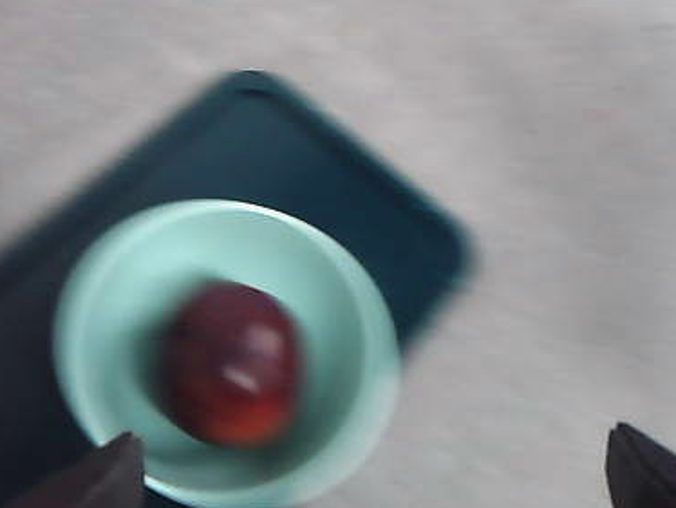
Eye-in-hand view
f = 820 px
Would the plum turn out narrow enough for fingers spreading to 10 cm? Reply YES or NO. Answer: YES
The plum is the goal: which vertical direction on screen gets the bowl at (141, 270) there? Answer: down
